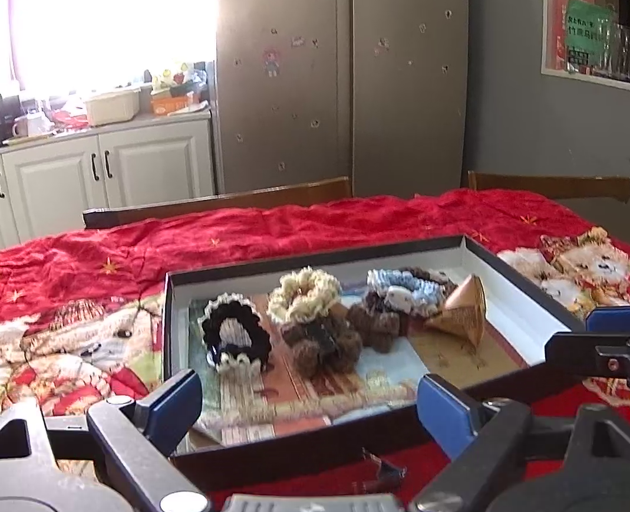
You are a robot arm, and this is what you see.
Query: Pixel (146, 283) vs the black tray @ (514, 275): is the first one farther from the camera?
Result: Yes.
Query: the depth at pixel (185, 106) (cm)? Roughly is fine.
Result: The camera is 172 centimeters from pixel (185, 106).
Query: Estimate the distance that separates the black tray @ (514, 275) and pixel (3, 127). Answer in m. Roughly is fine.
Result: approx 1.97 meters
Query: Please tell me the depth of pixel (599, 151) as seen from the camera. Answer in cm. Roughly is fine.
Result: Somewhere near 105 centimeters.
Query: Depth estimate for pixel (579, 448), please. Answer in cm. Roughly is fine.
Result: It's about 7 centimeters away.
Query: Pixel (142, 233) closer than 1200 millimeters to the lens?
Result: Yes.
